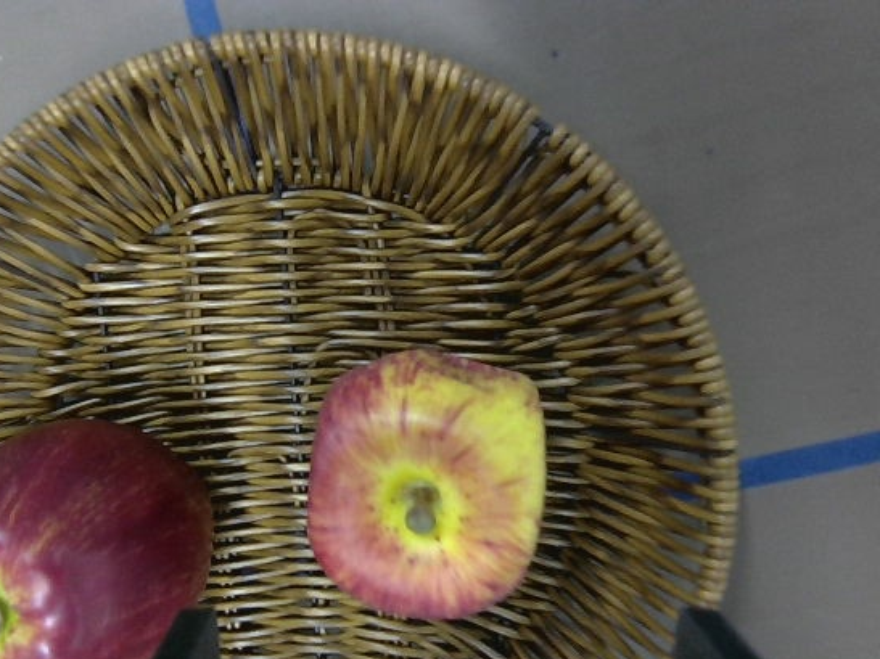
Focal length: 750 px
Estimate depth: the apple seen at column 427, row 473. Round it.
18 cm.
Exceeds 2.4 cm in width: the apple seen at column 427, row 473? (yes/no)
Yes.
